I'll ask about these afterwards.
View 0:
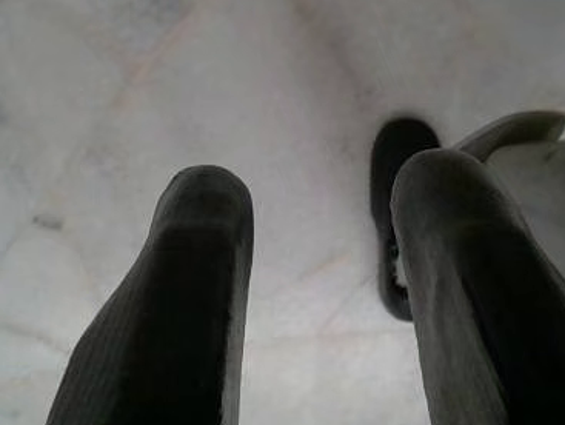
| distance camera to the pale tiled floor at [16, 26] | 24.3 inches |
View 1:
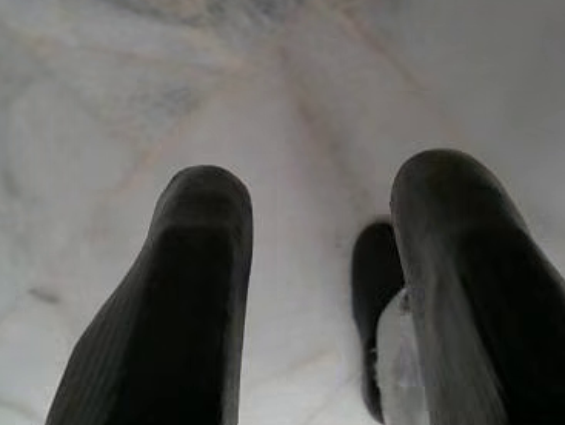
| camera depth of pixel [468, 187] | 3.4 inches |
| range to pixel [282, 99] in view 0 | 23.9 inches |
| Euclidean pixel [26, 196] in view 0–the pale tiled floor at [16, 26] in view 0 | 6.8 inches |
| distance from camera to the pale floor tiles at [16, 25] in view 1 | 26.4 inches |
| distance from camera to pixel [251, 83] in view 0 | 23.9 inches |
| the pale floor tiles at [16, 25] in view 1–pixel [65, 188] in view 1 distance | 7.4 inches |
